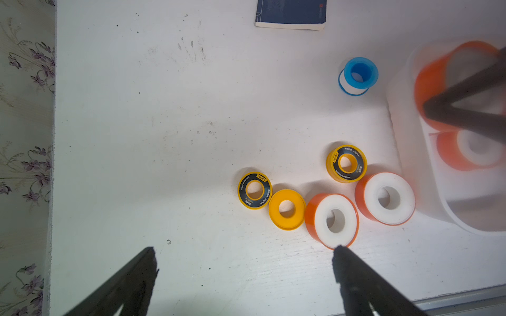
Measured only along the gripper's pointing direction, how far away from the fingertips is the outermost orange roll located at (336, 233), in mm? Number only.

110

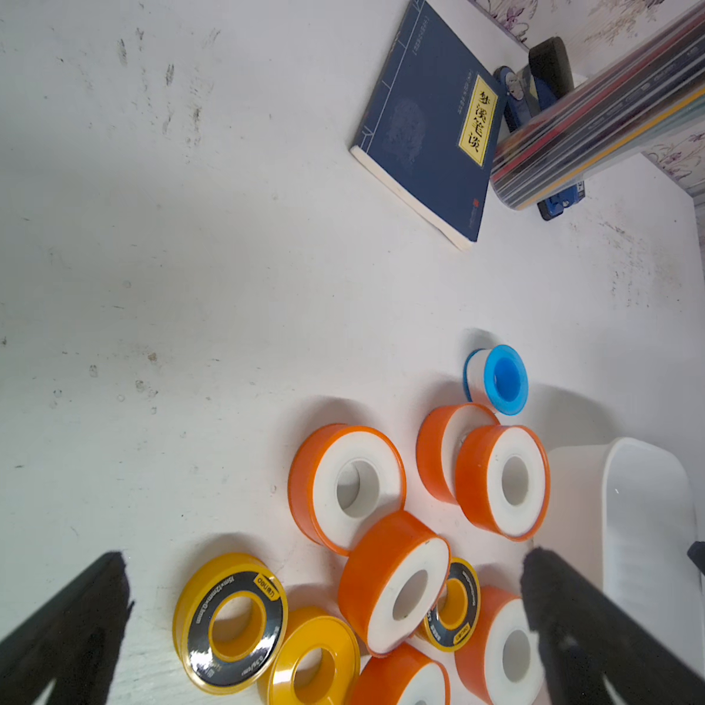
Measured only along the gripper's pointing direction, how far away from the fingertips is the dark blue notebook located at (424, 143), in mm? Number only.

304

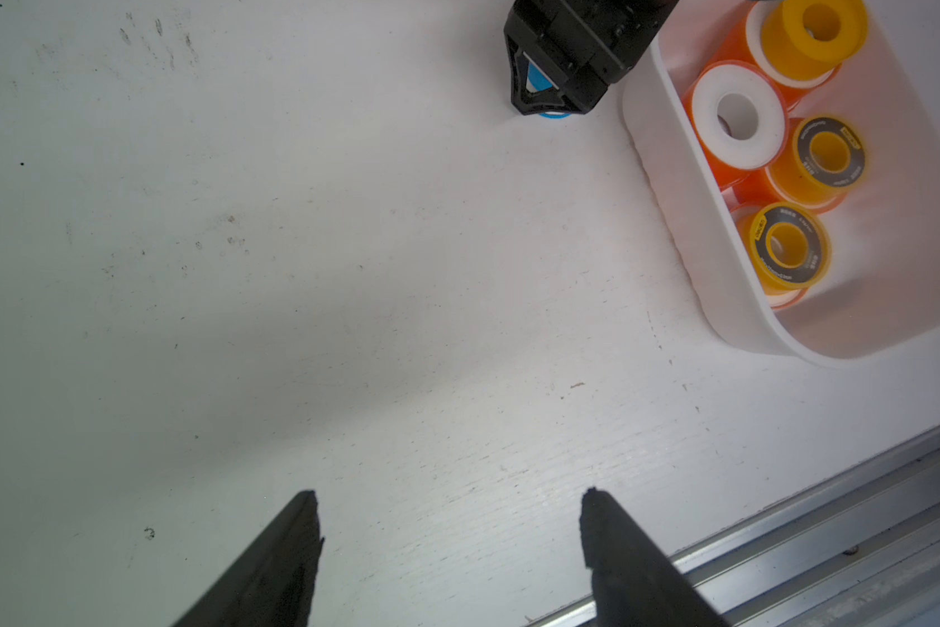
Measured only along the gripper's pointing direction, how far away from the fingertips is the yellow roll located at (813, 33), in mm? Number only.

242

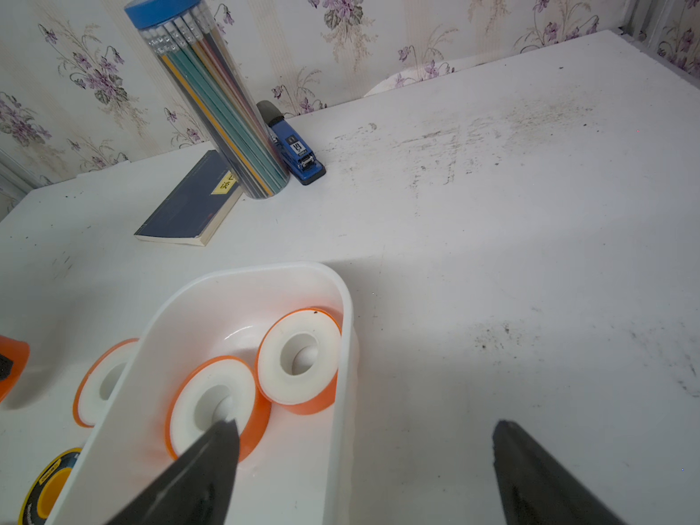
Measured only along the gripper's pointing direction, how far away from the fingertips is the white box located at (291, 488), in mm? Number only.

53

